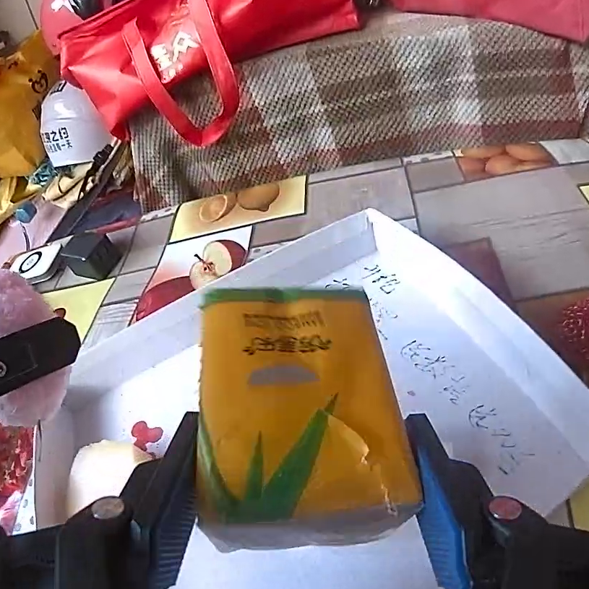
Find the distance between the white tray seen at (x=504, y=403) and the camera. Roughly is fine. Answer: 9 inches.
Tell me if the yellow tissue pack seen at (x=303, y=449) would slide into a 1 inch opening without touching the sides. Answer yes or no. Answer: No.
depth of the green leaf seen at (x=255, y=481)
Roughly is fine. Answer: 4 inches.
